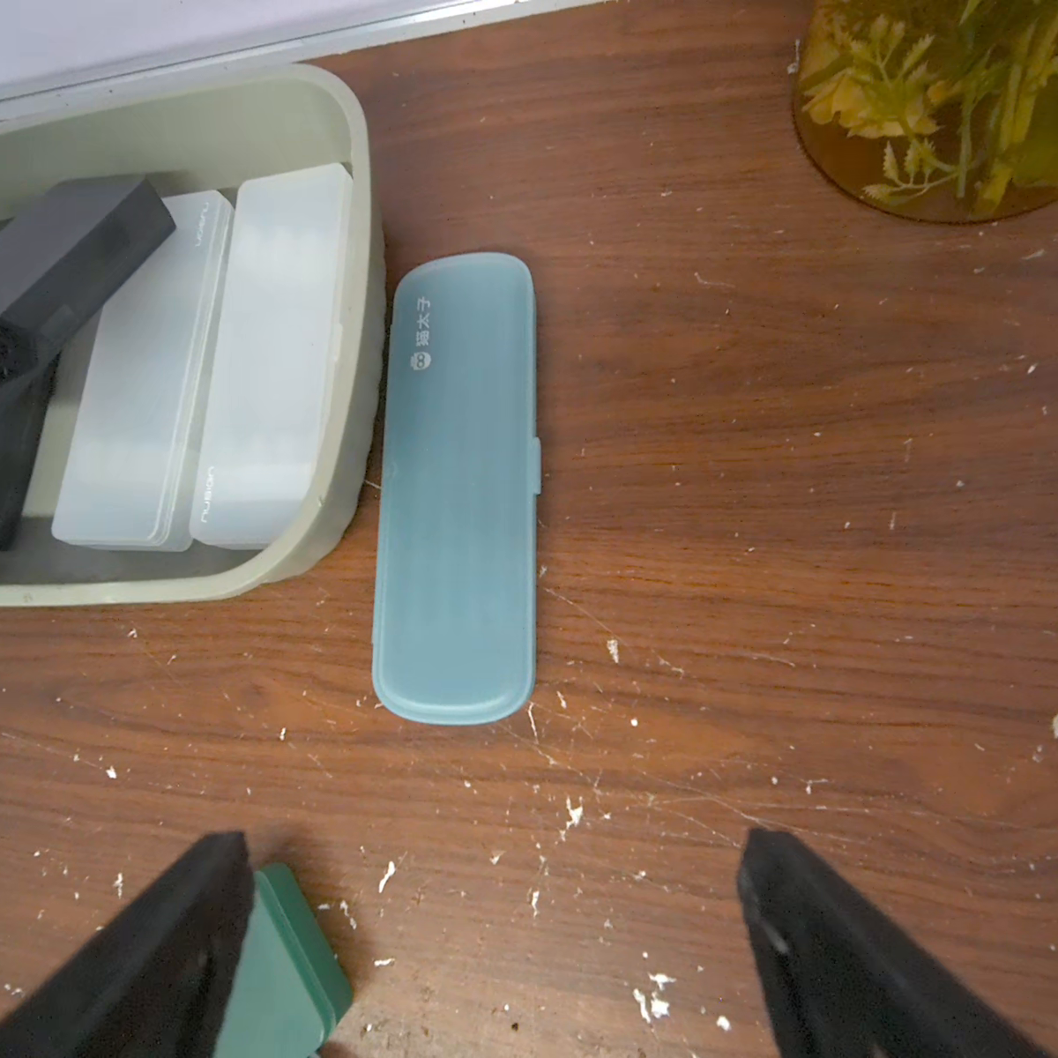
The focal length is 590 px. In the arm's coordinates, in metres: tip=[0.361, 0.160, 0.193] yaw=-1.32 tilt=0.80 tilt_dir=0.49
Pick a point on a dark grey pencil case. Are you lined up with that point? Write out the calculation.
Dark grey pencil case: at (74, 264)
Going straight down, the gripper lands at: (561, 784)
Offset right in the image ≈ -0.248 m
Offset up in the image ≈ 0.245 m
Image right, in the arm's axes = (cos(yaw), sin(yaw)) = (cos(-1.32), sin(-1.32)) = (0.248, -0.969)
Image up, in the arm's axes = (-sin(yaw), cos(yaw)) = (0.969, 0.248)
Move = offset right × image right + offset up × image up = -0.248 × (0.248, -0.969) + 0.245 × (0.969, 0.248) = (0.176, 0.301) m
New position = tip + move = (0.361, 0.160) + (0.176, 0.301) = (0.537, 0.461) m
Distance to move = √(0.176² + 0.301²) = 0.349 m
Lined up (within 0.02 m)? 0.349 ≥ 0.02, so no
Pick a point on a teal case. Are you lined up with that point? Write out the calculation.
Teal case: at (454, 495)
Going straight down, the gripper lands at: (561, 784)
Offset right in the image ≈ -0.043 m
Offset up in the image ≈ 0.119 m
Image right, in the arm's axes = (cos(yaw), sin(yaw)) = (cos(-1.32), sin(-1.32)) = (0.248, -0.969)
Image up, in the arm's axes = (-sin(yaw), cos(yaw)) = (0.969, 0.248)
Move = offset right × image right + offset up × image up = -0.043 × (0.248, -0.969) + 0.119 × (0.969, 0.248) = (0.105, 0.071) m
New position = tip + move = (0.361, 0.160) + (0.105, 0.071) = (0.466, 0.231) m
Distance to move = √(0.105² + 0.071²) = 0.127 m
Lined up (within 0.02 m)? 0.127 ≥ 0.02, so no
